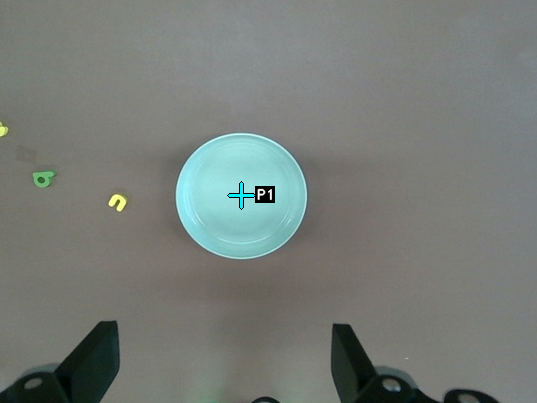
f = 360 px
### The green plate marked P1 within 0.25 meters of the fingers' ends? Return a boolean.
False

